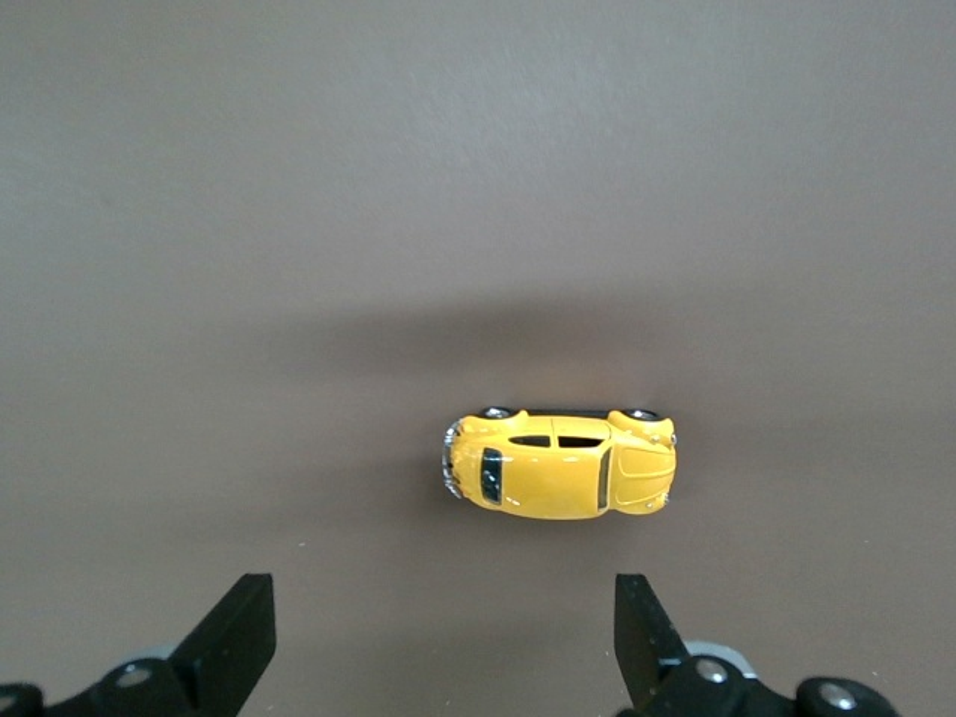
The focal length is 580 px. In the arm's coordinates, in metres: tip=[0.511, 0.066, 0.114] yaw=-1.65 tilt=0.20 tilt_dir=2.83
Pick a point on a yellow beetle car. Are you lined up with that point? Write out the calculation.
Yellow beetle car: at (529, 463)
Spot straight below the gripper: (470, 437)
Offset right in the image ≈ 0.027 m
Offset up in the image ≈ -0.007 m
Image right, in the arm's axes = (cos(yaw), sin(yaw)) = (cos(-1.65), sin(-1.65)) = (-0.079, -0.997)
Image up, in the arm's axes = (-sin(yaw), cos(yaw)) = (0.997, -0.079)
Move = offset right × image right + offset up × image up = 0.027 × (-0.079, -0.997) + (-0.007) × (0.997, -0.079) = (-0.009, -0.026) m
Goal = tip + move = (0.511, 0.066) + (-0.009, -0.026) = (0.502, 0.040) m
Distance to move = √((-0.009)² + (-0.026)²) = 0.028 m
Lined up (within 0.02 m)? 0.028 ≥ 0.02, so no
